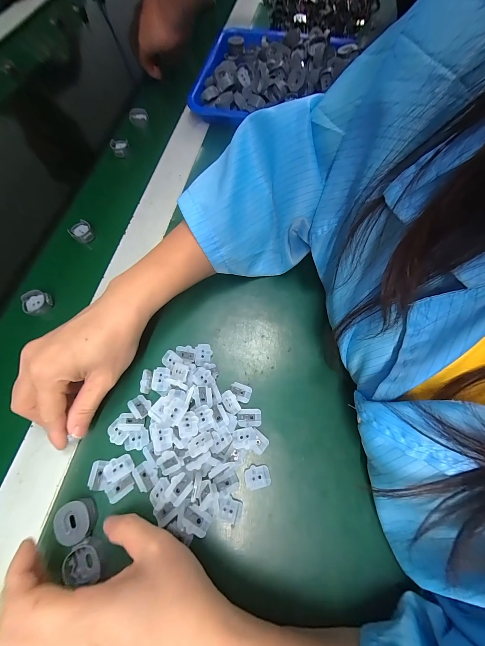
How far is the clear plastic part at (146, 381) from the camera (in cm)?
23.6
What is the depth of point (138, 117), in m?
0.398
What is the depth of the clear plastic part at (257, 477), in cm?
21.3
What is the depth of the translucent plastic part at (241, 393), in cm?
23.8
